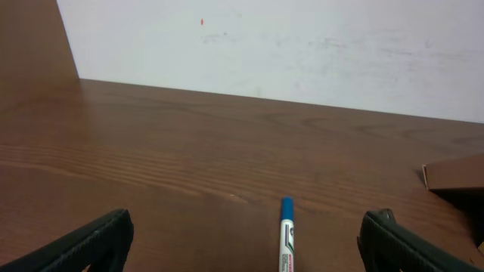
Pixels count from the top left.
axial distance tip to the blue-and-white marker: 104 millimeters
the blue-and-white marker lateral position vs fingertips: right: 44 millimeters
